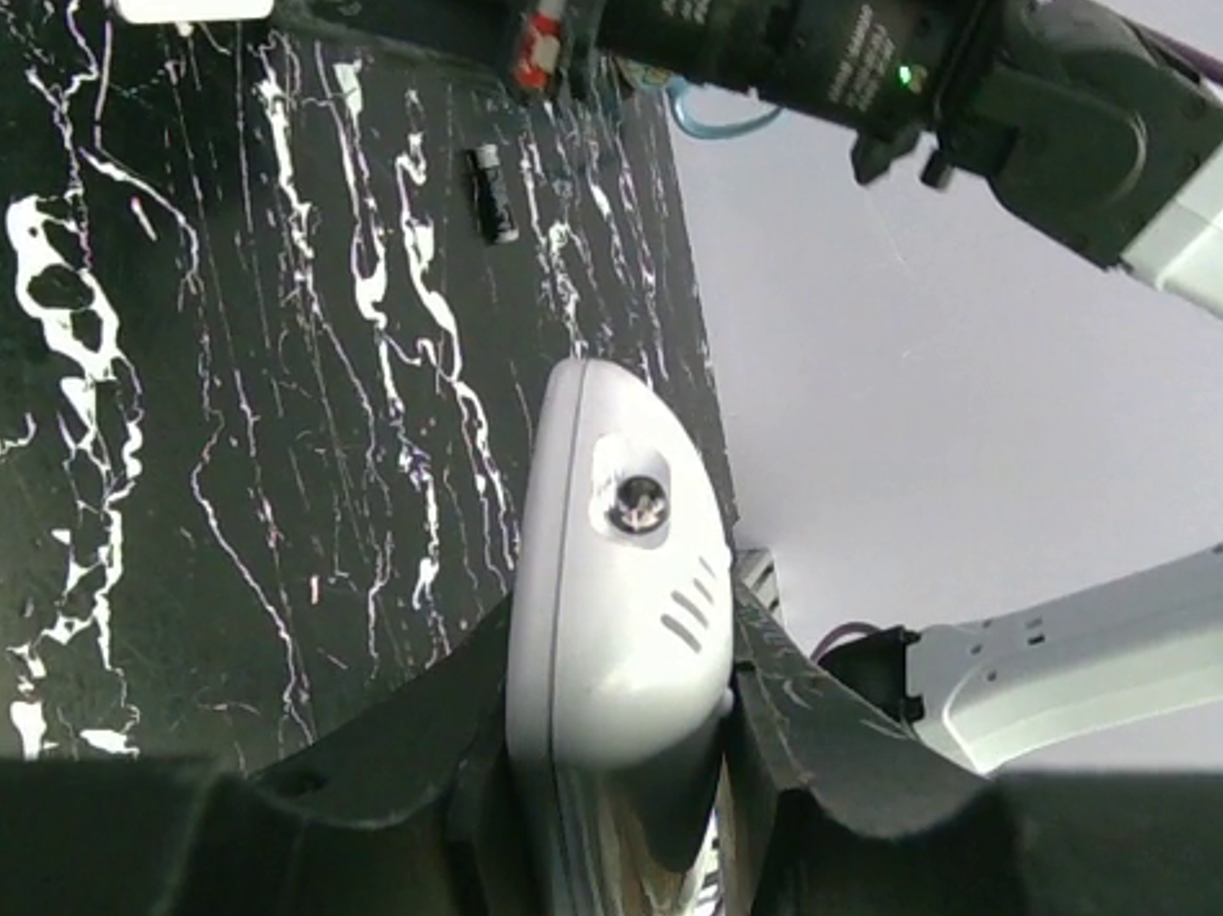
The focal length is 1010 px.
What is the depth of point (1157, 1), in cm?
69.9
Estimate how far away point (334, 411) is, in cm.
32.4
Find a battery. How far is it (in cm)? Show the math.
Pixel: (496, 220)
Opposite edges: (478, 149), (502, 244)
Apparent size = sqrt((502 - 478)**2 + (244 - 149)**2) = 98 px
Real size ~ 4.2 cm
Distance from the camera = focal length * real size / apparent size = 1010 * 4.2 / 98 = 43.3 cm
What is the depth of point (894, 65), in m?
0.308
